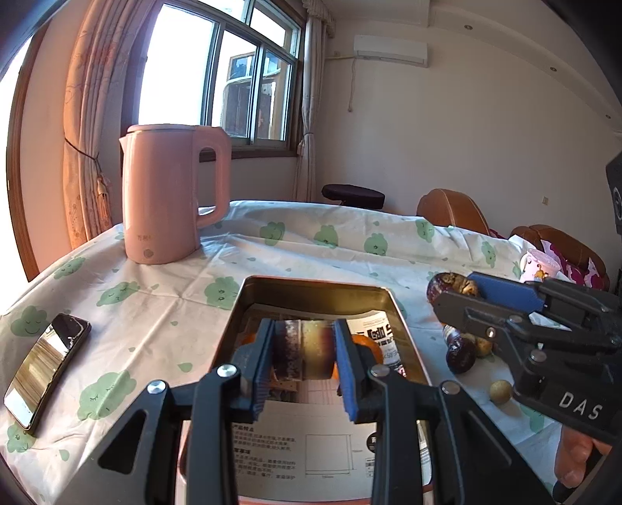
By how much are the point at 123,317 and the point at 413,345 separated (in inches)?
11.60

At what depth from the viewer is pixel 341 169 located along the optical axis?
2412mm

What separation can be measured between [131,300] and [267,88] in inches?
84.10

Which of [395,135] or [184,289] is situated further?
[395,135]

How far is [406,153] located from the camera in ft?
6.885

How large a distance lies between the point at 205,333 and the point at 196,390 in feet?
0.537

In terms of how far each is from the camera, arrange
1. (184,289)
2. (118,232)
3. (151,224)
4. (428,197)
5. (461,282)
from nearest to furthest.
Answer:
(461,282) → (184,289) → (151,224) → (118,232) → (428,197)

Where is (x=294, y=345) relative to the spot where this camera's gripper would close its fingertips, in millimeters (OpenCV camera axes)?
(-4, 2, -25)

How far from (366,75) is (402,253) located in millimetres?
2519

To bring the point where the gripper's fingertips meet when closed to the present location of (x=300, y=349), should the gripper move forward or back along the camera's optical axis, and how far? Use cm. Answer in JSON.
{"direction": "back", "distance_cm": 2.6}

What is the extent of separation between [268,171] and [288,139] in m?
0.542

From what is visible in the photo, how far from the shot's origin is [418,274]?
0.372 metres

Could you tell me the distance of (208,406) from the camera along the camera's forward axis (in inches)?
2.29

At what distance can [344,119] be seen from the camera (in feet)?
7.134

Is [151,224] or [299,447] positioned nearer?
[299,447]

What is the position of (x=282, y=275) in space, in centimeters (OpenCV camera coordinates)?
(-3.1, 1.3, 32.8)

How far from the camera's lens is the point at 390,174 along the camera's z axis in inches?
88.76

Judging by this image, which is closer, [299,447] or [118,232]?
[299,447]

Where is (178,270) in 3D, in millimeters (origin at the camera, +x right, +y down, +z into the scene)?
(-183, 6, 313)

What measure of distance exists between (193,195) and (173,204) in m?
0.038

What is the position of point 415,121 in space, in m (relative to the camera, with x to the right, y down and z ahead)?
(1.139, -1.489, 1.910)

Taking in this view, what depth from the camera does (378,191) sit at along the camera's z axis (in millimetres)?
2166

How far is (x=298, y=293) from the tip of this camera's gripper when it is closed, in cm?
11.7

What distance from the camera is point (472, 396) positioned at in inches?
6.24

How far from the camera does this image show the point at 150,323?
0.692ft

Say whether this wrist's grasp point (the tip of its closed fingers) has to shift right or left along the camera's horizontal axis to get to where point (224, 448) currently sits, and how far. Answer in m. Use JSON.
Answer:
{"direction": "left", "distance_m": 0.020}

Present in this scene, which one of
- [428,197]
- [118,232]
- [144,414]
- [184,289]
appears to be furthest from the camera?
[428,197]
